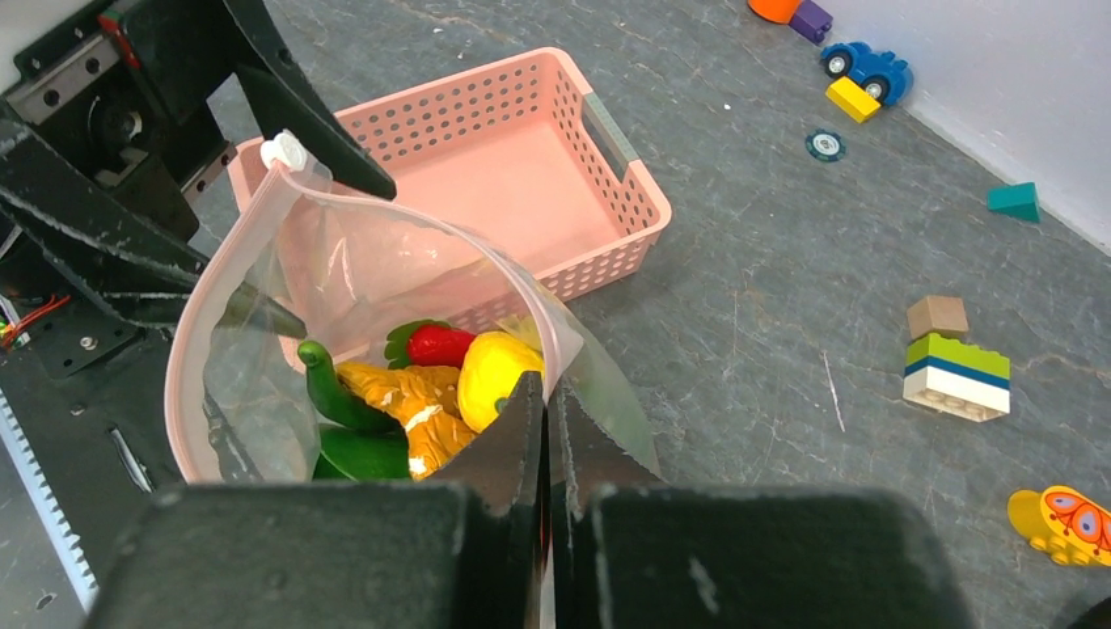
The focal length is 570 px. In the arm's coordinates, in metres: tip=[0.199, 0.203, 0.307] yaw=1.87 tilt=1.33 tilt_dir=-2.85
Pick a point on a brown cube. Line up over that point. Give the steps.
Brown cube: pixel (936, 315)
Where the gripper would land: (535, 513)
Gap right in the image ≈ 0.329 m
Gap up in the image ≈ 0.155 m
Image right, in the arm's axes = (cos(yaw), sin(yaw)) = (cos(1.87), sin(1.87)) = (-0.295, 0.956)
Image up, in the arm's axes = (-sin(yaw), cos(yaw)) = (-0.956, -0.295)
Move = gap right * image right + gap up * image up = 0.329 * (-0.295, 0.956) + 0.155 * (-0.956, -0.295) = (-0.245, 0.269) m
Goal = tip + move = (0.199, 0.203) + (-0.245, 0.269) = (-0.046, 0.472) m
Length of the move = sqrt((-0.245)^2 + 0.269^2) = 0.364 m
Lined up before the move (within 0.02 m)? 0.364 >= 0.02, so no
